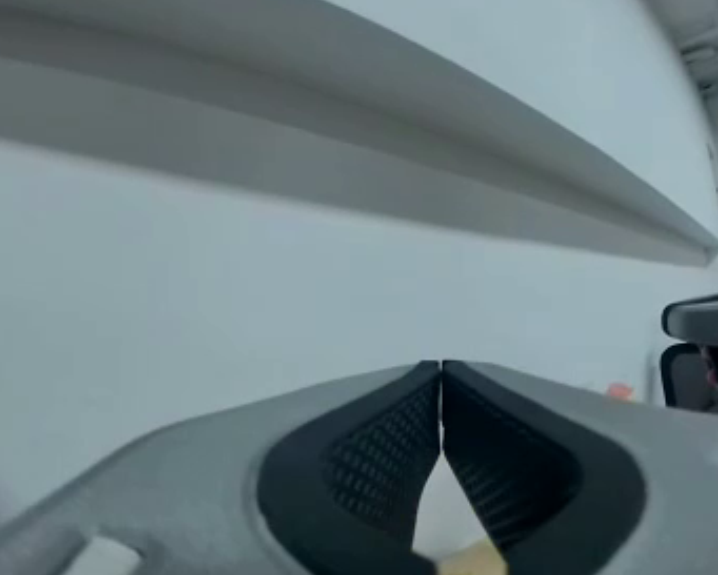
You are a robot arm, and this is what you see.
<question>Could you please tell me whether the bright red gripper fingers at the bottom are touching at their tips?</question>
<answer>The gripper fingers are actually black rather than red, and their tips are touching or nearly so.</answer>
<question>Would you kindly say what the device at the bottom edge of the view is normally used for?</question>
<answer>Grasping and holding objects</answer>
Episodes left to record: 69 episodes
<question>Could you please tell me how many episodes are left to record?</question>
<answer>There are 69 episodes left to record.</answer>
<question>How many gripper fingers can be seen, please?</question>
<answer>Two fingers</answer>
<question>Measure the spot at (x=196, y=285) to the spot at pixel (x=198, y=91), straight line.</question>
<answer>~23.1 centimetres.</answer>
